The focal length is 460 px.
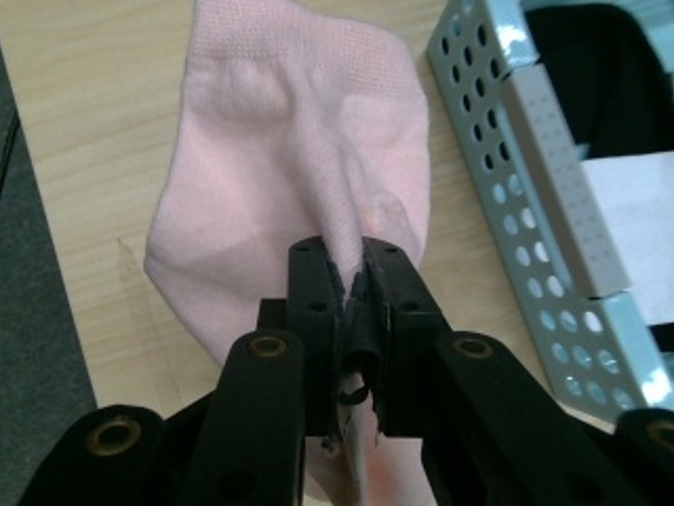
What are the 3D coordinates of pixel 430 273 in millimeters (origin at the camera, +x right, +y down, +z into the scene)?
(46, 10, 229)

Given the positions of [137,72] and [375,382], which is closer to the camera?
[375,382]

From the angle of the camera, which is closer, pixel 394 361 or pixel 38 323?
pixel 394 361

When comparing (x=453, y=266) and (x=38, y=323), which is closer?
(x=453, y=266)

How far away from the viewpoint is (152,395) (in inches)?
8.08

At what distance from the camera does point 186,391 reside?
0.207 m

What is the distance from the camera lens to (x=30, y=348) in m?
0.775

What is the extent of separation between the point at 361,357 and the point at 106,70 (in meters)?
0.215

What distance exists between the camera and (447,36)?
0.696 ft

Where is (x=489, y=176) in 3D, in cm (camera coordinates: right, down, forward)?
(7.0, -3.5, 21.6)

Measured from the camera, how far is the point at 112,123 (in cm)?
21.9

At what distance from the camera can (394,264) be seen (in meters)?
0.098

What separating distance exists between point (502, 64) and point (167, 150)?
0.503 feet

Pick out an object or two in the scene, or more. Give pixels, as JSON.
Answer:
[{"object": "pale pink fabric sock", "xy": [300, 159]}]

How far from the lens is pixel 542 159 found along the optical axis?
0.153m

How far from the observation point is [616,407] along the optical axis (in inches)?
7.18

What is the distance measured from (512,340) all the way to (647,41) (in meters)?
0.161

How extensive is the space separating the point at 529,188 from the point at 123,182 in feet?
0.601
